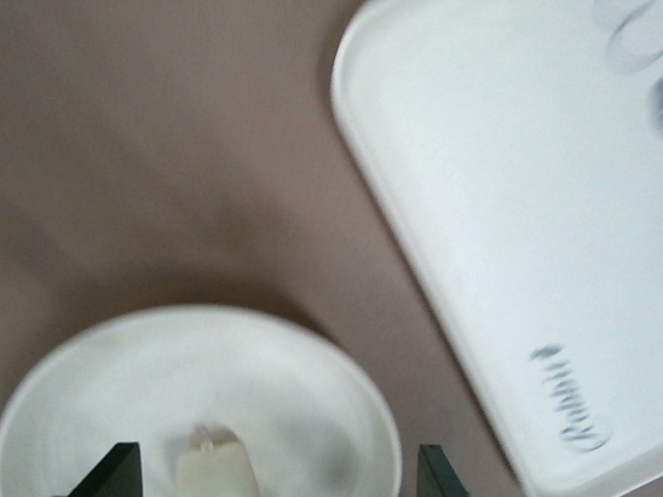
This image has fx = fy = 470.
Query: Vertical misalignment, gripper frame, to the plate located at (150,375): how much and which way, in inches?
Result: 0.7 inches up.
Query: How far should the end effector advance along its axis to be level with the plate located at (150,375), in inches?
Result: 2.5 inches.
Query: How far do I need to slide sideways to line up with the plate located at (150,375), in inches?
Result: 2.6 inches left.
